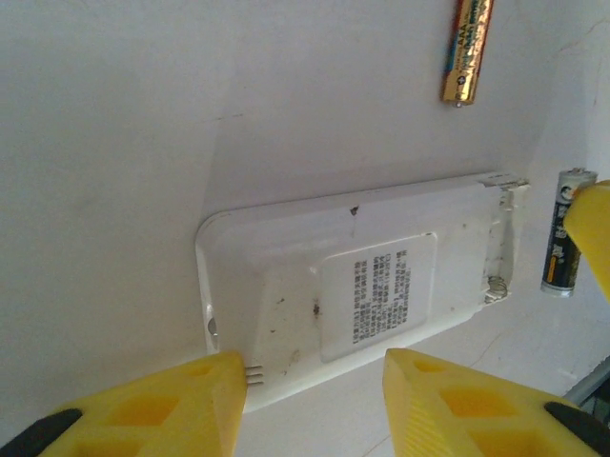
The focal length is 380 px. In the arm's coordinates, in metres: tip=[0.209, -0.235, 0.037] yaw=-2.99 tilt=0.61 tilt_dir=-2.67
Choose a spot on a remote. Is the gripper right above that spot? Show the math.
Remote: at (286, 276)
Spot straight below the gripper: (304, 360)
Gap right in the picture ≈ -0.004 m
Gap up in the picture ≈ 0.024 m
Picture right, in the arm's axes = (cos(yaw), sin(yaw)) = (cos(-2.99), sin(-2.99)) = (-0.989, -0.151)
Picture up, in the arm's axes = (-sin(yaw), cos(yaw)) = (0.151, -0.989)
Move = gap right * picture right + gap up * picture up = -0.004 * (-0.989, -0.151) + 0.024 * (0.151, -0.989) = (0.008, -0.023) m
Target = tip + move = (0.209, -0.235) + (0.008, -0.023) = (0.217, -0.258) m
Distance to move = sqrt(0.008^2 + (-0.023)^2) = 0.024 m
Lined up (within 0.02 m)? 0.024 >= 0.02, so no
